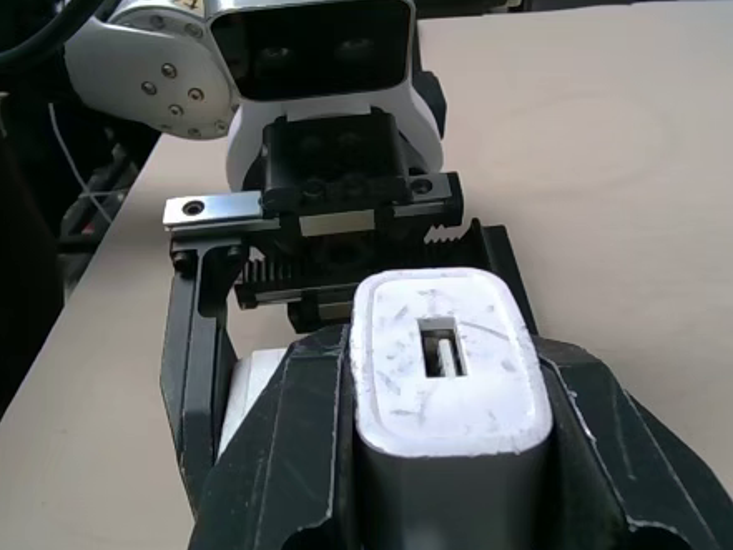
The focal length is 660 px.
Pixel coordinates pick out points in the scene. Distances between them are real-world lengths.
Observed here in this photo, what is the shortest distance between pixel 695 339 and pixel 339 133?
0.132 meters

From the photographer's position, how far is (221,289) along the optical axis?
0.527 feet

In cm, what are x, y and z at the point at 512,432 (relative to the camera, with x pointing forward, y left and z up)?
(6.7, -1.5, -1.6)

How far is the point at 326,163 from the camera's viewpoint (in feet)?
0.534

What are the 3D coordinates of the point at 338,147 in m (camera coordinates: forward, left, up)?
(0.166, 0.007, 0.032)

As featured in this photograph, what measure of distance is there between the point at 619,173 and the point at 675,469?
27.0 centimetres

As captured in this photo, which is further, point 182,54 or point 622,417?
point 182,54

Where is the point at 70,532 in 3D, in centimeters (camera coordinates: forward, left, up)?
(15.8, 7.2, -6.3)

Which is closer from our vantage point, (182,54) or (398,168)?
(398,168)

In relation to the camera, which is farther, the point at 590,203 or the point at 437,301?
the point at 590,203

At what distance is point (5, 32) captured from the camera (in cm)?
23.4

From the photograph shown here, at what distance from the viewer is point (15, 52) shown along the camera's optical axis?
0.159 m

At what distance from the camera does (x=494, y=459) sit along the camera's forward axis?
0.216 feet

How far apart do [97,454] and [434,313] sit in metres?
0.132

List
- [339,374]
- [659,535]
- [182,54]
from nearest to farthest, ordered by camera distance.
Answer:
1. [659,535]
2. [339,374]
3. [182,54]

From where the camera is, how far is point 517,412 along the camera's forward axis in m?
0.069

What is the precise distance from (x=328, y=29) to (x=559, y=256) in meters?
0.149

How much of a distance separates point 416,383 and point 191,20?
0.183 metres

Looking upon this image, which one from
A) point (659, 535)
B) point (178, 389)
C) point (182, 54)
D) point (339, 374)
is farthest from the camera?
point (182, 54)

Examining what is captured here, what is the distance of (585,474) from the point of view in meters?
0.064

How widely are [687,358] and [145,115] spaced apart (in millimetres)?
207

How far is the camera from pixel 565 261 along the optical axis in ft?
0.808

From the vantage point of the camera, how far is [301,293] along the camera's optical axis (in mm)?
171
